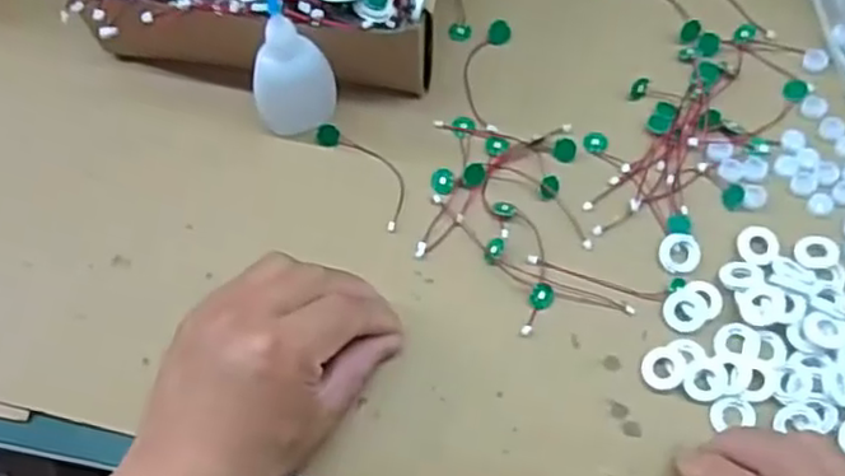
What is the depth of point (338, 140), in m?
0.452
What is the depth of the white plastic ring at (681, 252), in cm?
44.2
